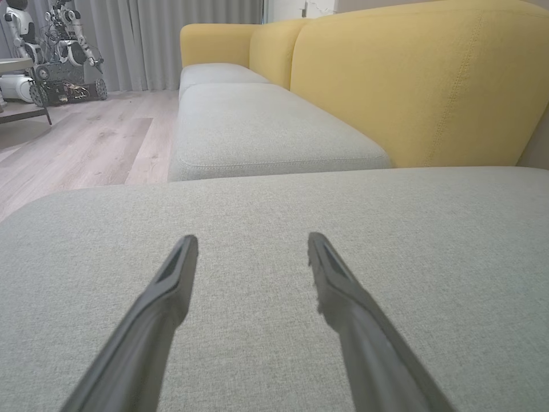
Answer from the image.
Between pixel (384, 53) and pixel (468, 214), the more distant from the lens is pixel (384, 53).
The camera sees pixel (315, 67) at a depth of 125.9 centimetres.
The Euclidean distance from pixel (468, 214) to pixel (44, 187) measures 148.9 centimetres.
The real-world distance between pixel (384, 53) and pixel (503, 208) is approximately 58.6 centimetres.
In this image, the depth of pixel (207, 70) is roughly 209.8 centimetres.
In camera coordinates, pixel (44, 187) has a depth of 114.6 centimetres.
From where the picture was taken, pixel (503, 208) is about 40.9 centimetres away.
